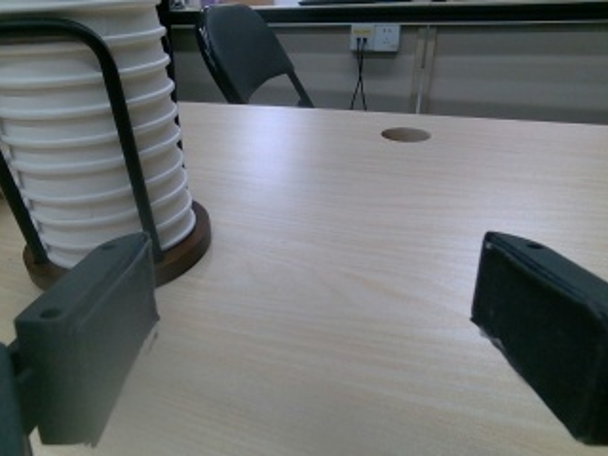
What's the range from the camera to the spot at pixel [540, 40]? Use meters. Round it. 1.4 m.
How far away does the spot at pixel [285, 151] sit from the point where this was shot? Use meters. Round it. 0.4 m.
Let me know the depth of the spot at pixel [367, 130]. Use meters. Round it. 0.4 m.
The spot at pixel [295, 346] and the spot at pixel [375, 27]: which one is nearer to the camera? The spot at pixel [295, 346].
